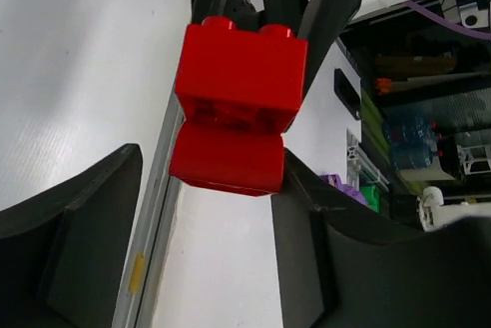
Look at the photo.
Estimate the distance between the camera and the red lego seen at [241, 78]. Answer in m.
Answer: 0.100
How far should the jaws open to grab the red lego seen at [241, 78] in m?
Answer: 0.030
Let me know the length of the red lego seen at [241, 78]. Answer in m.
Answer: 0.046
